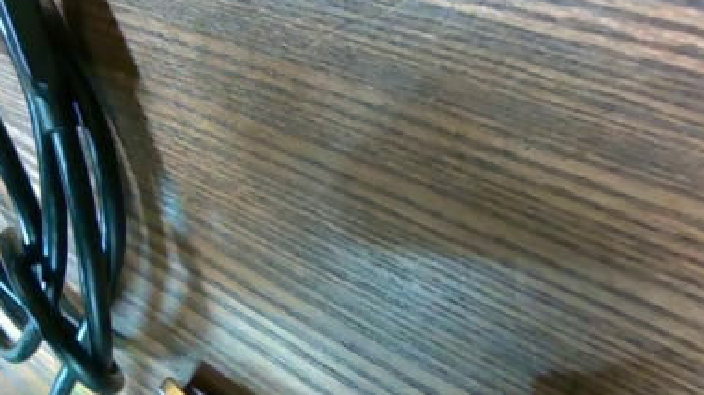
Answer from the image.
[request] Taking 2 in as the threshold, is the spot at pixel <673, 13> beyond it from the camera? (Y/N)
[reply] Y
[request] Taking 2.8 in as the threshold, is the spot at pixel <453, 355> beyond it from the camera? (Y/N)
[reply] Y
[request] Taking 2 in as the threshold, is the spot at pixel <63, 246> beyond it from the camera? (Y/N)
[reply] Y
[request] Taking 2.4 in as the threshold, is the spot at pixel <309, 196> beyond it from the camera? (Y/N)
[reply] Y
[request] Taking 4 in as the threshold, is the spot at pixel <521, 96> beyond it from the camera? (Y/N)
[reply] N
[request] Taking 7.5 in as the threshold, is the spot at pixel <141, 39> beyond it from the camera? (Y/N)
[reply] N
